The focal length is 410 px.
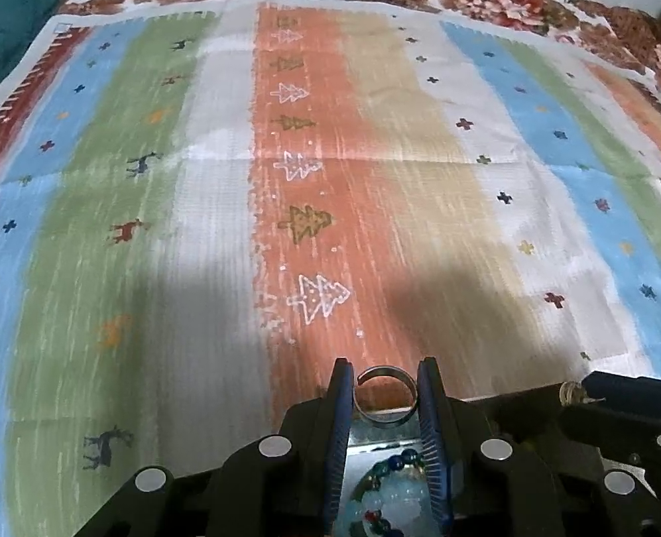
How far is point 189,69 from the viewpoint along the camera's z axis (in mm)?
441

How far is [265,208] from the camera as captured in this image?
32.5 cm

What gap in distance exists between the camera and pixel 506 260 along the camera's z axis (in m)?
0.319

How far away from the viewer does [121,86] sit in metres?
0.416

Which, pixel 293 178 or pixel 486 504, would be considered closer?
pixel 486 504

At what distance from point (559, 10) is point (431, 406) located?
1.113 meters

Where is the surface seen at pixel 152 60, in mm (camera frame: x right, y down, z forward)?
(-244, -271, 454)

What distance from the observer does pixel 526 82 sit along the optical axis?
541 millimetres

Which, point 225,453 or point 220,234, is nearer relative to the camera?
point 225,453

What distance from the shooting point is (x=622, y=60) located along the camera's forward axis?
2.466 ft

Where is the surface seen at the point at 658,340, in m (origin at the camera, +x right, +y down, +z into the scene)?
(0.296, 0.066, 0.279)

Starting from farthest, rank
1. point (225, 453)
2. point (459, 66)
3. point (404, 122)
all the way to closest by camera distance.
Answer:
point (459, 66) > point (404, 122) > point (225, 453)

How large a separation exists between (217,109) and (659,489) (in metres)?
0.452

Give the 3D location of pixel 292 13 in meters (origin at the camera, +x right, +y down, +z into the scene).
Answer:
(-0.074, -0.409, 0.565)

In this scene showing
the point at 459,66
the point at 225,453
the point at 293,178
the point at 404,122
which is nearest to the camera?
the point at 225,453

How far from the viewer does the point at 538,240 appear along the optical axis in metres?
0.337

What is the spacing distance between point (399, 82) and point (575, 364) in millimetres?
390

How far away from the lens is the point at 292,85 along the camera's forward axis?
0.440 metres

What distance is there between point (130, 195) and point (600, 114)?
0.680m

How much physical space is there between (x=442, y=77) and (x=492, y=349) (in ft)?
1.309

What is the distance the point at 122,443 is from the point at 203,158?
0.815ft

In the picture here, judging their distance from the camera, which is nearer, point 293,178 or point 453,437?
point 453,437

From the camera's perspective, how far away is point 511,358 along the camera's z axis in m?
0.264
